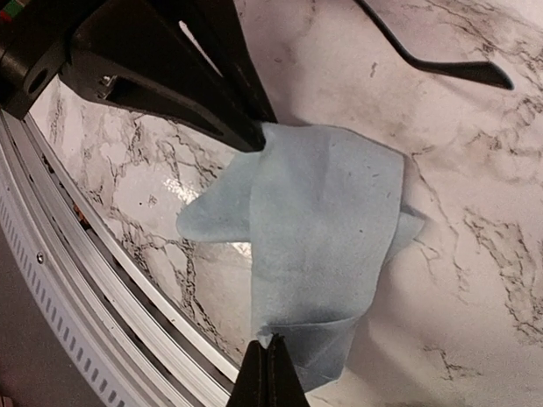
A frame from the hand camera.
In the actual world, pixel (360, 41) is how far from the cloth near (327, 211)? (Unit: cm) around 8 cm
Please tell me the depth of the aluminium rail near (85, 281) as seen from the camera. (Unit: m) around 0.18 m
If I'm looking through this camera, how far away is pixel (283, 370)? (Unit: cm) around 7 cm
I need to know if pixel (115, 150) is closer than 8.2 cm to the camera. no
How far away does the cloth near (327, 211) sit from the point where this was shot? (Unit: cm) around 11 cm
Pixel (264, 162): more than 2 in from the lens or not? yes
